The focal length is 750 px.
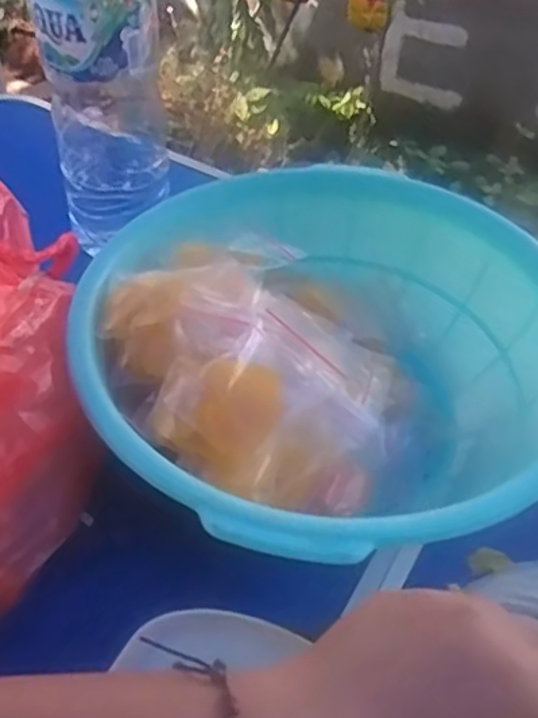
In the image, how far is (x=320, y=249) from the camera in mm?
576

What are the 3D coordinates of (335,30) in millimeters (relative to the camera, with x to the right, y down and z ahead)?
(161, -801, 1796)

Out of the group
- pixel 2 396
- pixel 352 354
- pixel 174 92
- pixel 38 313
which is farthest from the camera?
pixel 174 92

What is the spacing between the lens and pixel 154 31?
1.631 ft

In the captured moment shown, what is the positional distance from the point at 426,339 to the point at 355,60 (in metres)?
1.465

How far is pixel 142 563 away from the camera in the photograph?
459mm

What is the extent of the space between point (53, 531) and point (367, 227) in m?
0.313

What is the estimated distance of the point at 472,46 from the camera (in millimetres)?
1665

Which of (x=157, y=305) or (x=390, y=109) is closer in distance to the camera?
(x=157, y=305)

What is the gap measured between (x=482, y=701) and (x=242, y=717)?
0.082 meters

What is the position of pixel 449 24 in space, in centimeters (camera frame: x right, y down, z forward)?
(40.4, -74.8, 165.7)

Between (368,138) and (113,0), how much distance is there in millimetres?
1551

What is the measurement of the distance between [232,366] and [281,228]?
0.633 feet

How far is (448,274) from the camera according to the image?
553 mm

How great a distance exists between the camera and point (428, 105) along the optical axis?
1.797 metres

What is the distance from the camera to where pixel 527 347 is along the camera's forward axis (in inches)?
19.27

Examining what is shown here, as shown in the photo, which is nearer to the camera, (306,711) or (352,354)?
(306,711)

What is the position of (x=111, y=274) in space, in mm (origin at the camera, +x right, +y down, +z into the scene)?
(-102, -55, 478)

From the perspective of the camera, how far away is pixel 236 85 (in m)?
1.379

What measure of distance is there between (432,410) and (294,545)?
0.206 metres

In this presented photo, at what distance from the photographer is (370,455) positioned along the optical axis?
18.19 inches

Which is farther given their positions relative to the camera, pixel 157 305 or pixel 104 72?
pixel 104 72

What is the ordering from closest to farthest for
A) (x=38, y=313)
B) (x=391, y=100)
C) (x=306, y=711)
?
(x=306, y=711) → (x=38, y=313) → (x=391, y=100)
